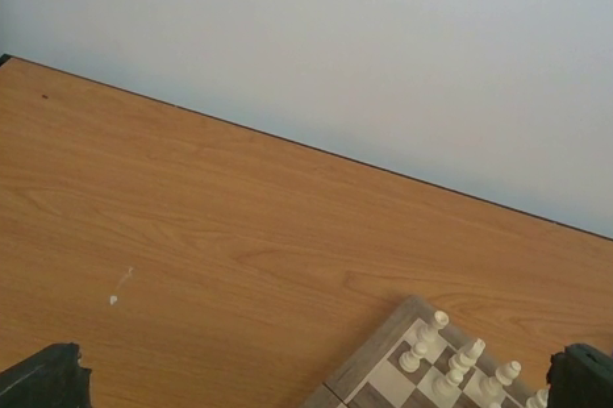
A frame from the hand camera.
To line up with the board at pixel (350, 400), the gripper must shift right.
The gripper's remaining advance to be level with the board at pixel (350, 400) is 8.2 in.
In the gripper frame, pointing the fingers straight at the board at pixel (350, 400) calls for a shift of 0.9 in right and 9.0 in down.
